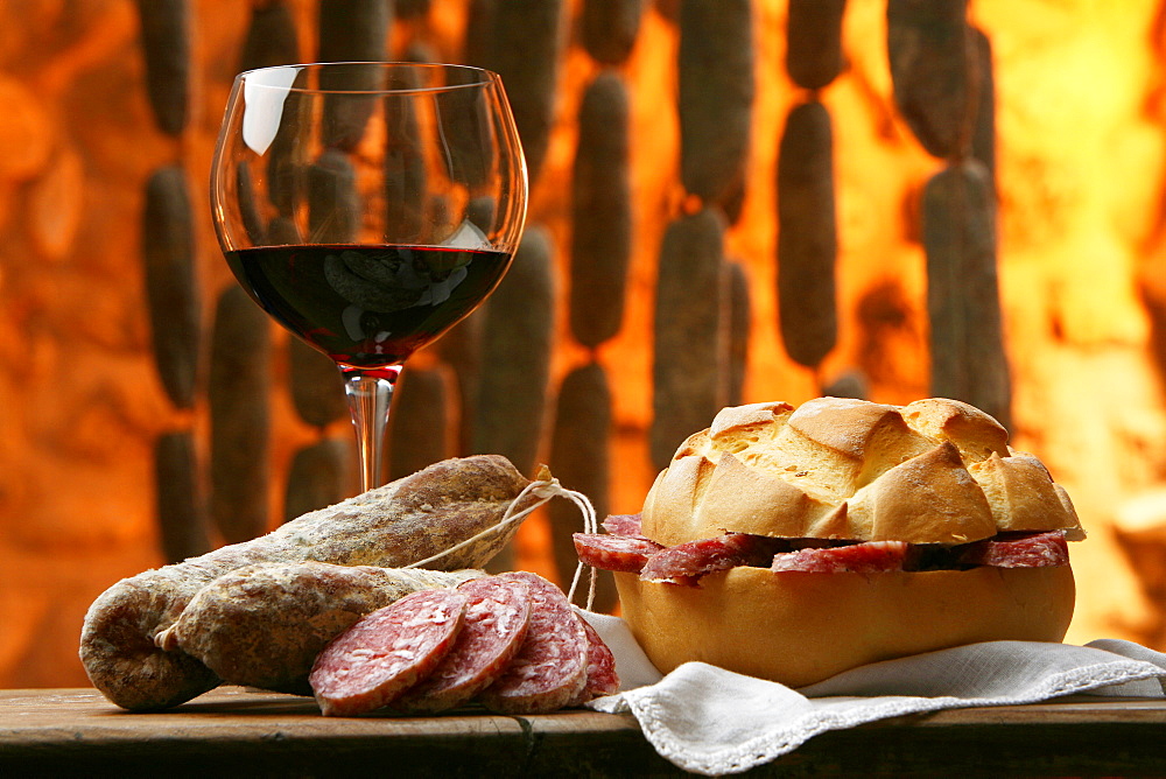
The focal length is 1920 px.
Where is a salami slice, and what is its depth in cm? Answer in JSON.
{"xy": [387, 652], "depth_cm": 48.4}
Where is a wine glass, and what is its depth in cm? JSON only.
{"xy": [369, 210], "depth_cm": 55.4}
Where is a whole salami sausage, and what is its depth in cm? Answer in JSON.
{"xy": [301, 539], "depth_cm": 55.2}
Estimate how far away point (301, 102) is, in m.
0.558
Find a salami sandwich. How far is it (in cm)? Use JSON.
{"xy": [841, 541], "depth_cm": 51.2}
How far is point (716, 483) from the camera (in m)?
0.526
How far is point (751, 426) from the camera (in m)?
0.554
